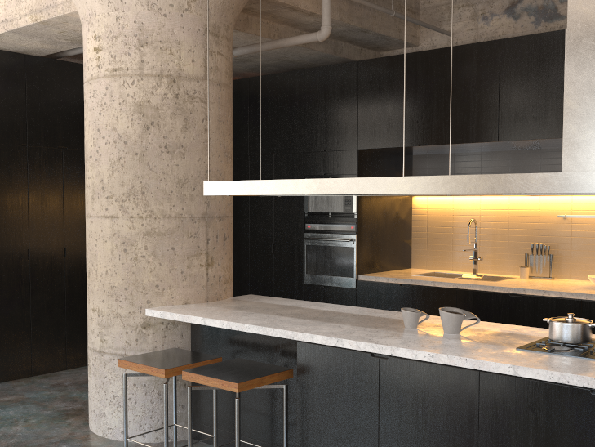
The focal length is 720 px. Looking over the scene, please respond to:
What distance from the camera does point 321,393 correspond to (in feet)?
12.6

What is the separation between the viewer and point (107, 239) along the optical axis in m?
5.00

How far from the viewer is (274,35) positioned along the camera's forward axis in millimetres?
6770

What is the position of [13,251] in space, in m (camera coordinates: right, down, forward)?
(-2.62, 0.26, 6.70)

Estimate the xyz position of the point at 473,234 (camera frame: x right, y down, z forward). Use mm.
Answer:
(1794, 117, 7345)

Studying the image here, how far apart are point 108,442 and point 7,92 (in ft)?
11.3

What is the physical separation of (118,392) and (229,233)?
1.37m

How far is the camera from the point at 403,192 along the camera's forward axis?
3736 mm

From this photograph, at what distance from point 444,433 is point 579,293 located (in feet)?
9.26

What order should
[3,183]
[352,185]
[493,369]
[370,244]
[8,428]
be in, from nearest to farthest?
[493,369]
[352,185]
[8,428]
[3,183]
[370,244]

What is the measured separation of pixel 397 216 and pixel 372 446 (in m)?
4.20

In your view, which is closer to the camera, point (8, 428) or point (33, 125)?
point (8, 428)

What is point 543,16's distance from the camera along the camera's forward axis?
22.5ft

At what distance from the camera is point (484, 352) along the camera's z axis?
3395 millimetres

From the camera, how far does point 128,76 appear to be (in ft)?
16.1

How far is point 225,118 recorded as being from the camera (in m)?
5.26

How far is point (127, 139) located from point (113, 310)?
1174 millimetres

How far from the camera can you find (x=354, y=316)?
14.7 feet

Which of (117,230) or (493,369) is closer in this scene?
(493,369)

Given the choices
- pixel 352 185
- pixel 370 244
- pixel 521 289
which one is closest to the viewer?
pixel 352 185

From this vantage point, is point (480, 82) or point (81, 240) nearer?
point (480, 82)

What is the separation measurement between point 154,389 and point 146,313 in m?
0.57

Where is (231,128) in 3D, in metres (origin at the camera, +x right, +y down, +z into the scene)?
(-0.49, -0.70, 5.39)
